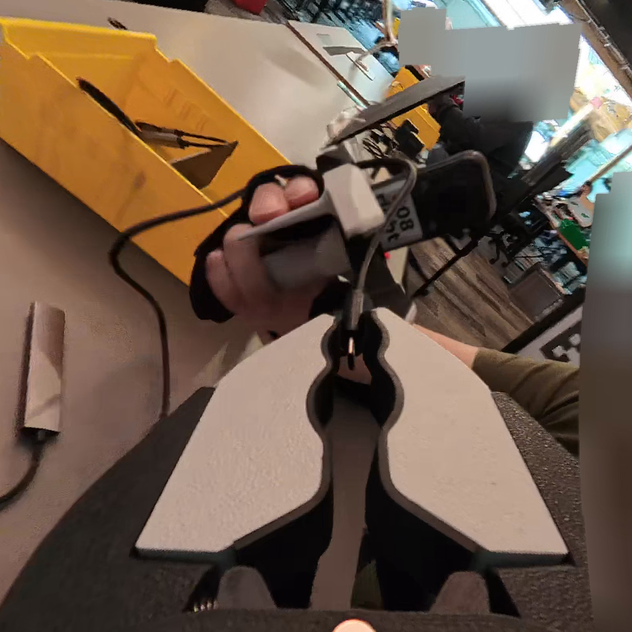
Q1. Say how far the slim grey hub at pixel (42, 370) is from the yellow bin at pixel (89, 144). (Unit: centimetres) Tell me briefly.
A1. Close to 21.1cm.

Q2. Quick check: how far is the surface at (528, 580) from the surface at (418, 558), in centimetres? Tell me briefly.
A2. I'd say 1.7cm.

Q3. Find which of the surface at (418, 558) and the slim grey hub at pixel (42, 370) lies farther from the camera. Tell me briefly.
A3. The slim grey hub at pixel (42, 370), it's more distant.

Q4. Compared with the surface at (33, 35), is the surface at (279, 578) closer to the camera? True or false?
A4. true

Q5. Estimate the camera's range to the yellow bin at pixel (89, 144). (Unit: centimetres) Tell me briefly.
A5. Roughly 41.4cm from the viewpoint.

Q6. Estimate the distance between the camera and the surface at (187, 16). (Unit: centimetres) Tell me briefly.
A6. Close to 109.5cm.

Q7. From the camera's point of view, is the surface at (519, 327) or the surface at (150, 231) farther away? Tell me briefly.
A7. The surface at (519, 327) is deeper.

Q8. Can you tell how far the surface at (528, 580) is from the camera, in centimetres? Tell me briefly.
A8. Roughly 5.5cm.

